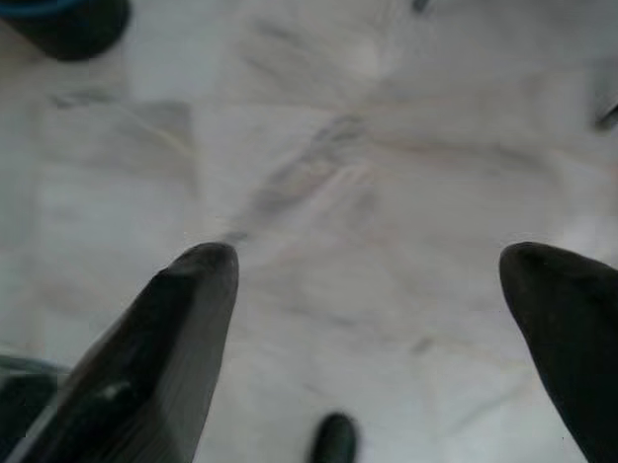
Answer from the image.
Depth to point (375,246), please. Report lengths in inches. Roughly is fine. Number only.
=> 28
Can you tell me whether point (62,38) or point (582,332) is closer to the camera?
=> point (582,332)
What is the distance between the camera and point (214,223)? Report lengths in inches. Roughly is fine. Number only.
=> 30
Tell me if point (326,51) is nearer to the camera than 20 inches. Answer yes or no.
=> No
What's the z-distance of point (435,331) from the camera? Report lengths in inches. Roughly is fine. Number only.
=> 26
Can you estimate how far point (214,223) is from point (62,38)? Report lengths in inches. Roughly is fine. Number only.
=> 18
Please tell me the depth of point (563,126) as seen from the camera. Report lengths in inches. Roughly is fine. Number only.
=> 32
